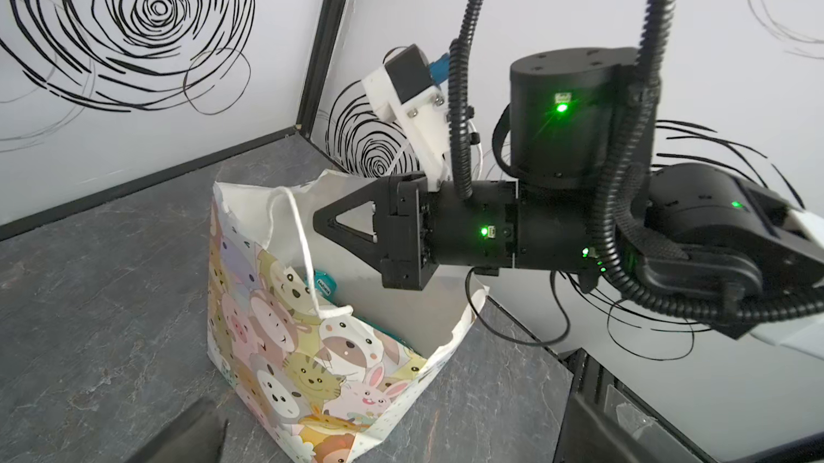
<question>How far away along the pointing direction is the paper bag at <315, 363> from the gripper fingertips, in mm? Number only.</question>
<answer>126</answer>
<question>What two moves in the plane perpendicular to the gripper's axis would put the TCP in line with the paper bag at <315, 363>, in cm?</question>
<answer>5.7 left, 13.0 down</answer>
